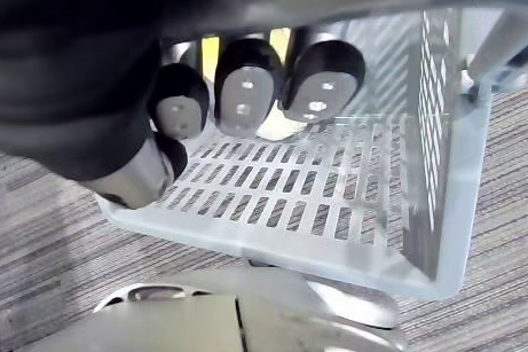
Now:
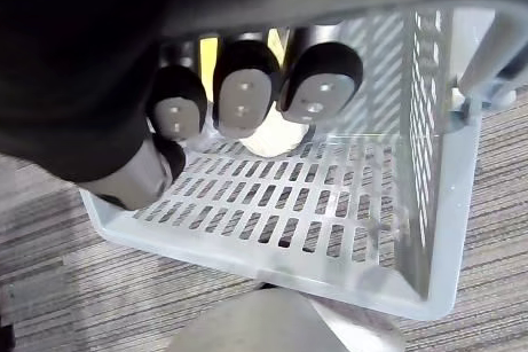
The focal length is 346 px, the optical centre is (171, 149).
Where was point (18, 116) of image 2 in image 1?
on the gripper
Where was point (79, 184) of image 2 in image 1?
on the gripper
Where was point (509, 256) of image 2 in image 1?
[487, 229]
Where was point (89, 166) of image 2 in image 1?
on the gripper
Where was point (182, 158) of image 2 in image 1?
on the gripper
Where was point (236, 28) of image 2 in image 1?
on the gripper
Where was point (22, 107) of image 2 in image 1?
on the gripper
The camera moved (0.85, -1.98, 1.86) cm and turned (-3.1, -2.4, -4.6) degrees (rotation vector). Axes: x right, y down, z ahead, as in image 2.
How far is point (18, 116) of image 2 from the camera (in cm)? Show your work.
Same point in image 1: it moves with the camera, so can't triangulate
Estimated depth ≈ 6.6 cm
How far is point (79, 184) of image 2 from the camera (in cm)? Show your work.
Same point in image 1: it moves with the camera, so can't triangulate
Estimated depth ≈ 9.2 cm
